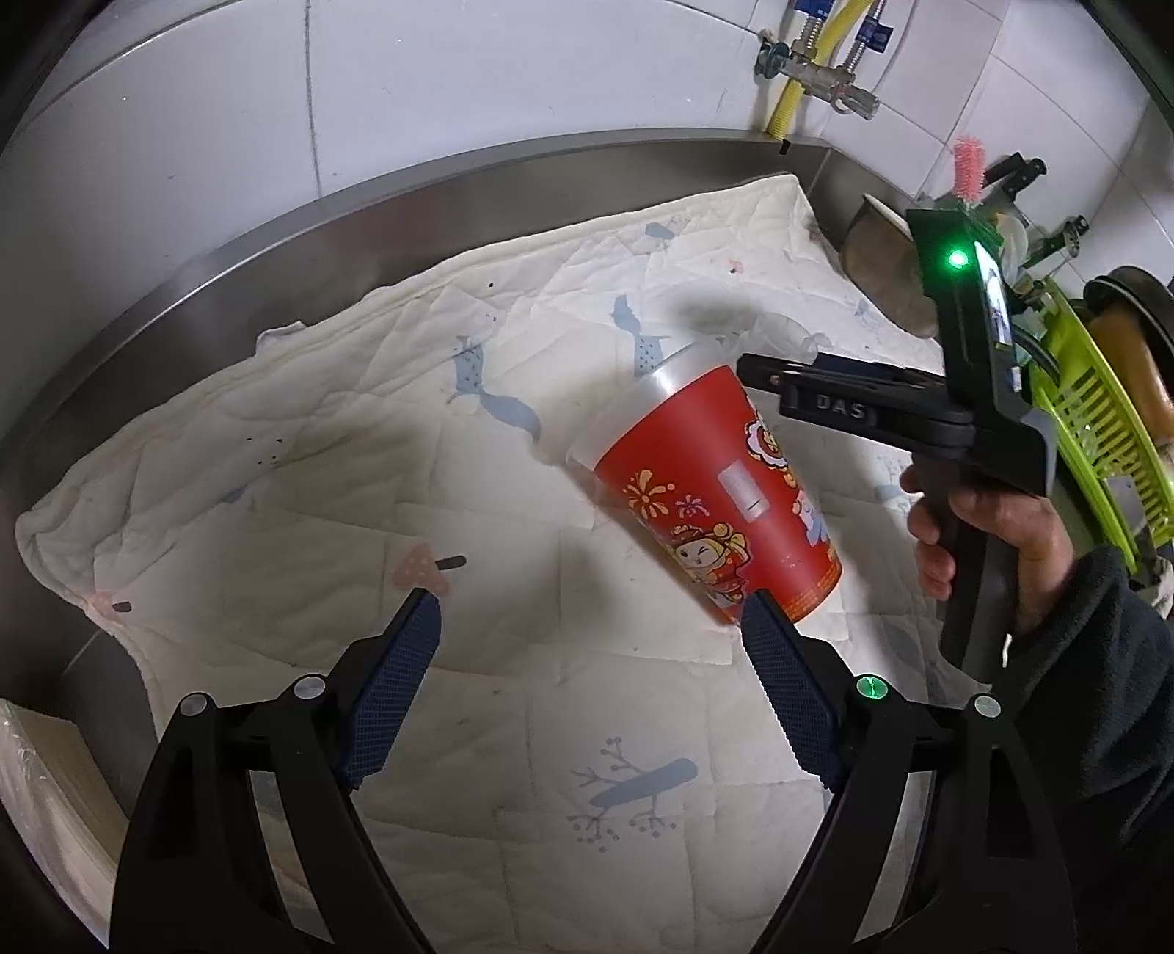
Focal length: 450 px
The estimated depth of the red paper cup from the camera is 165 mm.
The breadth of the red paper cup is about 63 mm.
